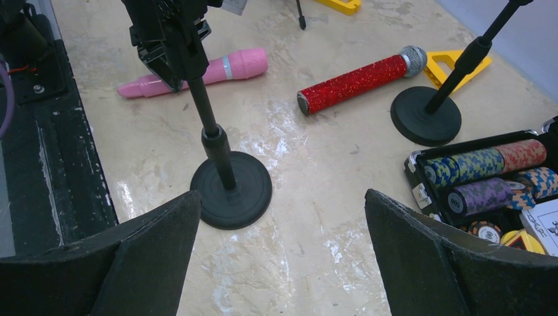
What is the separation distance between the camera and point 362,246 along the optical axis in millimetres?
365

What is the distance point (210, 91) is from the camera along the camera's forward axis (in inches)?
18.37

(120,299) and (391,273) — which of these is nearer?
(120,299)

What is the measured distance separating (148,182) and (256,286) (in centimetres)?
20.3

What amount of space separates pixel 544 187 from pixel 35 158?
2.249 feet

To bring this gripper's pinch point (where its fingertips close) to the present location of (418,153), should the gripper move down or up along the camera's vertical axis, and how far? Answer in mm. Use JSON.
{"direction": "up", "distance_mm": 38}

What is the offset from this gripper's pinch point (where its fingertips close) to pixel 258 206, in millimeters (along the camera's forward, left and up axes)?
(224, 32, -32)

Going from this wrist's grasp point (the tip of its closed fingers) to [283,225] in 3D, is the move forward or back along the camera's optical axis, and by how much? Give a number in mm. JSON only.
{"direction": "forward", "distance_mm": 225}

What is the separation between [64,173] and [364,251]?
41.6 cm

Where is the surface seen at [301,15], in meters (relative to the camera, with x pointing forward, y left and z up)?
(0.533, -0.031, 0.275)

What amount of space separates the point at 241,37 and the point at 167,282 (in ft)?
1.646

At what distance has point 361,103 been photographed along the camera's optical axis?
46.8 cm

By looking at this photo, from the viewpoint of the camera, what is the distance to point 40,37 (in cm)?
45.3

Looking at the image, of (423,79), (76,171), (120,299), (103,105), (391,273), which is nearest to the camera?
(120,299)

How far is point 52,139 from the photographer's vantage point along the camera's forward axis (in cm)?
41.0

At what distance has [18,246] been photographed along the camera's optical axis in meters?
0.339

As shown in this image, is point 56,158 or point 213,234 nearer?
point 213,234

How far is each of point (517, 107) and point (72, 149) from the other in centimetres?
70.9

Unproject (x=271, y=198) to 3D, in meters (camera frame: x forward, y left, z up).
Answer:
(0.389, 0.018, -0.050)

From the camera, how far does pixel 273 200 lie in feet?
1.272

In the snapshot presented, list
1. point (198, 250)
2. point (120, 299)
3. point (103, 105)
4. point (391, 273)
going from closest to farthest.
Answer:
point (120, 299)
point (391, 273)
point (198, 250)
point (103, 105)

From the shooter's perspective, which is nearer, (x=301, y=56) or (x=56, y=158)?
(x=56, y=158)

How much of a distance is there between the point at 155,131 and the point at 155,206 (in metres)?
0.119

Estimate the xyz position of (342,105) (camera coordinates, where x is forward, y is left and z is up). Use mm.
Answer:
(466, -95, 93)

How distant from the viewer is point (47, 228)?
1.150 ft

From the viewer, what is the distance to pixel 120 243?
0.079m

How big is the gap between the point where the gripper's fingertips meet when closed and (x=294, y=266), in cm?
22.8
